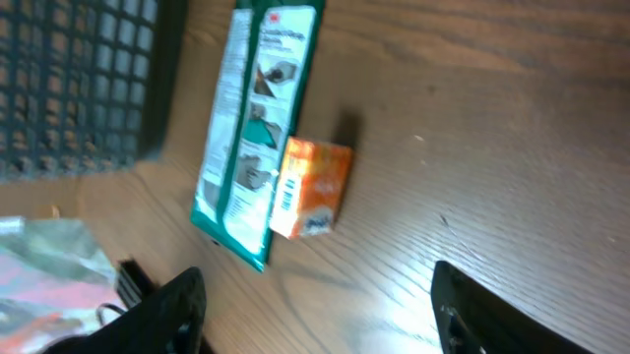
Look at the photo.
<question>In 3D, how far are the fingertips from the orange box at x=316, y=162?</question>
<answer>roughly 147 mm</answer>
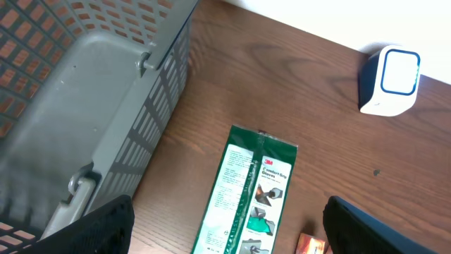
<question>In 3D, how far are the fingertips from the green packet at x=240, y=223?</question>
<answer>roughly 339 mm</answer>
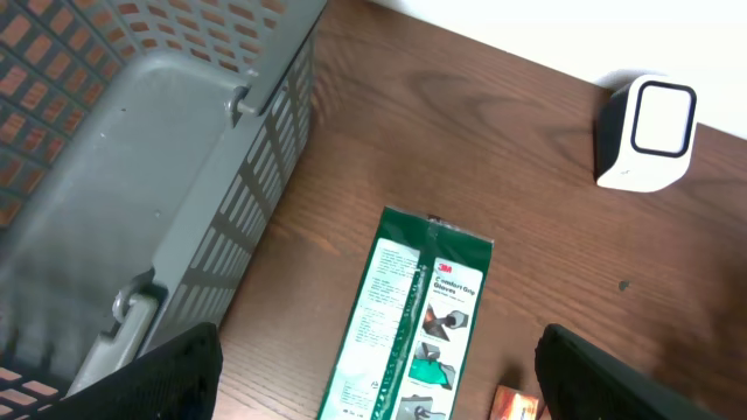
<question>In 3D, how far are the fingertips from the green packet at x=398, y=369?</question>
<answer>roughly 338 mm</answer>
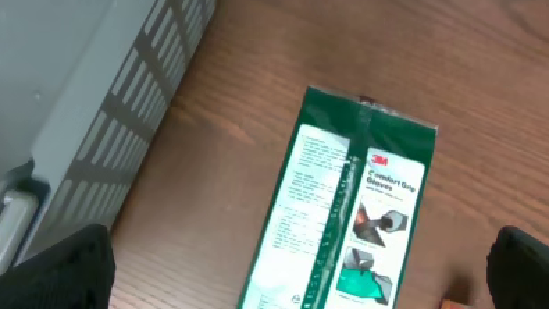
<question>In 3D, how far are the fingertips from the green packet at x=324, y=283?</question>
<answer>roughly 338 mm</answer>
